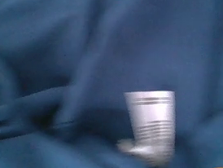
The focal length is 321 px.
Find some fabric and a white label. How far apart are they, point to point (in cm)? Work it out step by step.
Fabric: at (186, 15), depth ≈ 23.2 cm
White label: at (150, 122), depth ≈ 22.6 cm
Difference across the image ≈ 8.1 cm
Depth difference = 23.2 - 22.6 = 0.6 cm
Straight-line distance = √(difference across the image² + depth difference²) = √(8.1² + 0.6²) = 8.1 cm
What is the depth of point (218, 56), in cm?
23.3
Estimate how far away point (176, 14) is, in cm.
23.0
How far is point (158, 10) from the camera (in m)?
0.225
